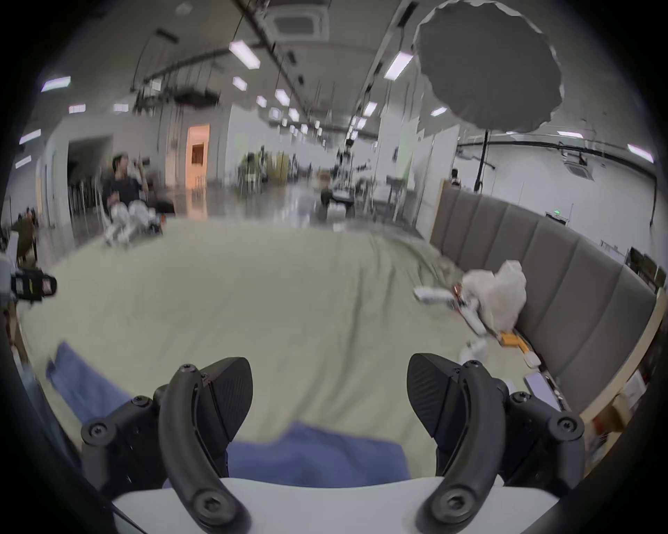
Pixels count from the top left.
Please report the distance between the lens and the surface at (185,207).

341.4 centimeters.

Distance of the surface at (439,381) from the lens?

7.2 centimeters.

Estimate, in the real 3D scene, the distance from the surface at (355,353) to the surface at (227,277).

40.4 centimeters.

